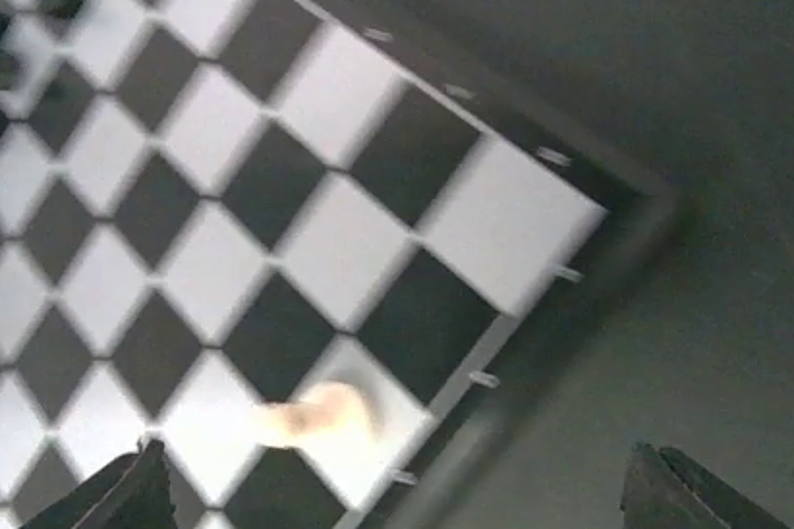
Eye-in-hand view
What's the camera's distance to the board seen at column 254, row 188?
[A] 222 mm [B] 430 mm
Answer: A
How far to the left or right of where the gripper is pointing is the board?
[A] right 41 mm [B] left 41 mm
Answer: B
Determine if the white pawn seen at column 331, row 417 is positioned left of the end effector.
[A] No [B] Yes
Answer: B
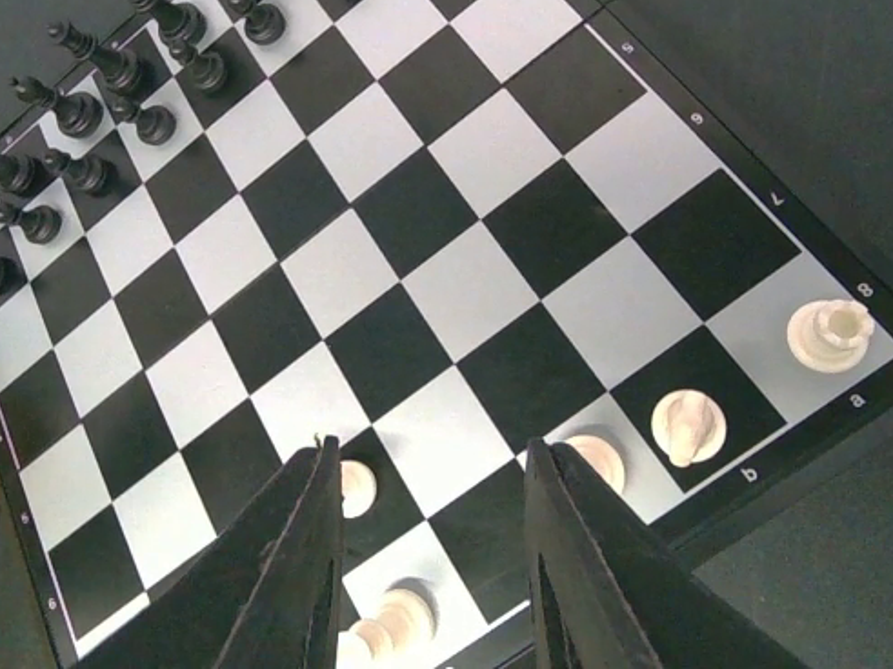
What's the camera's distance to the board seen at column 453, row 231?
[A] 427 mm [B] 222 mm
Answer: B
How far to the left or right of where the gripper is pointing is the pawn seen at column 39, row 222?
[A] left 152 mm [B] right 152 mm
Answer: A
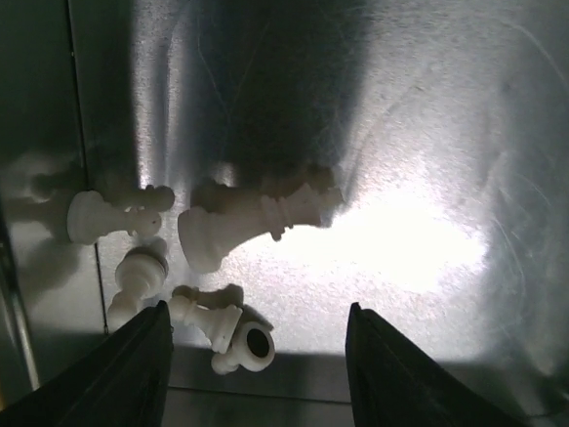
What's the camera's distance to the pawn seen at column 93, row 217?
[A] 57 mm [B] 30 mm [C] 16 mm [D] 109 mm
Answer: D
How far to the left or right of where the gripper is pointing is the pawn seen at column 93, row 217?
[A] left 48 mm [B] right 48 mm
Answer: A
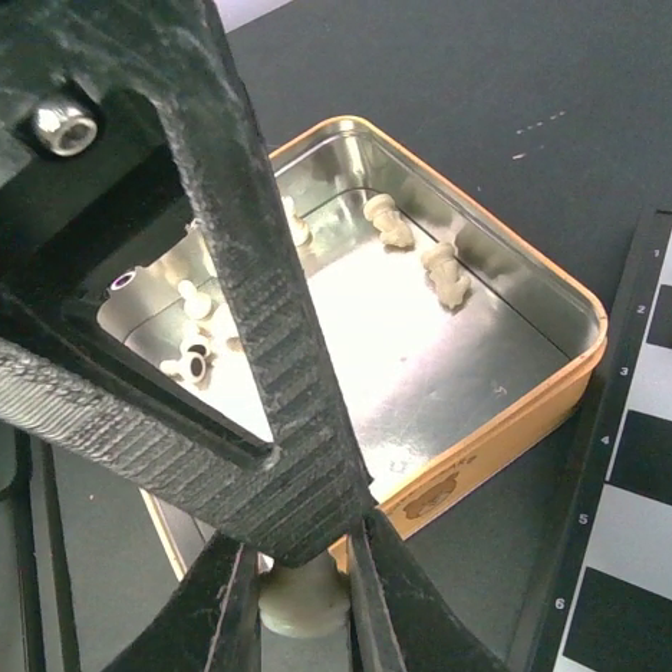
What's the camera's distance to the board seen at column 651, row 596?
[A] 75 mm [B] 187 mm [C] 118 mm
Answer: B
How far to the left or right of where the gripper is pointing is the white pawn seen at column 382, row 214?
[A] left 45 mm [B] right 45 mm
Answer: B
